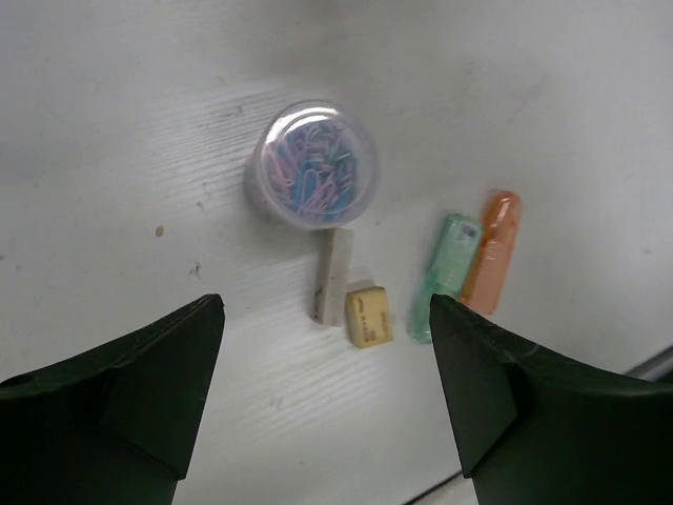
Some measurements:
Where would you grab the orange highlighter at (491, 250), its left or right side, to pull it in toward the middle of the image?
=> left
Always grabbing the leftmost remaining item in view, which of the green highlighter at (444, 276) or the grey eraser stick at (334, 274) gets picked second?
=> the green highlighter
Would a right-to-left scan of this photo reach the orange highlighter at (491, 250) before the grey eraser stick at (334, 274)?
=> yes
